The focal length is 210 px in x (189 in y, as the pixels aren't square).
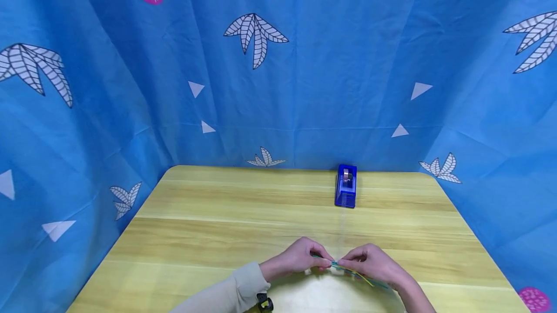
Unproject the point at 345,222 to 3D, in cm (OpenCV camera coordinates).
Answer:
(20.7, 22.1, 63.5)

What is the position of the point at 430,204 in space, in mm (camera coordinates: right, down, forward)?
(494, 172, 679)

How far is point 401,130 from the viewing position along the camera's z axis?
2.154ft

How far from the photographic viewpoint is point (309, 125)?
64.4cm

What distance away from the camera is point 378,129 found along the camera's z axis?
2.158 ft

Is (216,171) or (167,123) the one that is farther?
(216,171)

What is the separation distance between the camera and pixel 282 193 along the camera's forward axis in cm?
71.8

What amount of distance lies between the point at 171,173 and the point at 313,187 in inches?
21.55

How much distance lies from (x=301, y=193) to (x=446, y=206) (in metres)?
0.449

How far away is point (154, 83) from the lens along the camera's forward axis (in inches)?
24.41

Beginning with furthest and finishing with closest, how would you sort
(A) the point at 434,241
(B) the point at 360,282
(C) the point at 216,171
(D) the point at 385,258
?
1. (C) the point at 216,171
2. (A) the point at 434,241
3. (B) the point at 360,282
4. (D) the point at 385,258

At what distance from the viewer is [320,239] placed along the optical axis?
23.55 inches

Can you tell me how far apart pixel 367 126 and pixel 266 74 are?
344mm

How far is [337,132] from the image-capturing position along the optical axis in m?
0.664

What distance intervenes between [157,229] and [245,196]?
274 millimetres

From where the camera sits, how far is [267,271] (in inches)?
17.18

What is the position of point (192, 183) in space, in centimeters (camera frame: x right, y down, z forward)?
(-30.3, 10.8, 76.1)

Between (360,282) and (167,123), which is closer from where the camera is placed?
(360,282)

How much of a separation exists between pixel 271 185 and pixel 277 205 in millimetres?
93

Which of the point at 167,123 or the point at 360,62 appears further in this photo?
the point at 167,123

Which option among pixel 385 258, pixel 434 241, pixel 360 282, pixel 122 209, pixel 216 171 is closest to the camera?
pixel 385 258

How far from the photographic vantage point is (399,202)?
27.29 inches

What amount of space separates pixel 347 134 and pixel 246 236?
0.457 metres
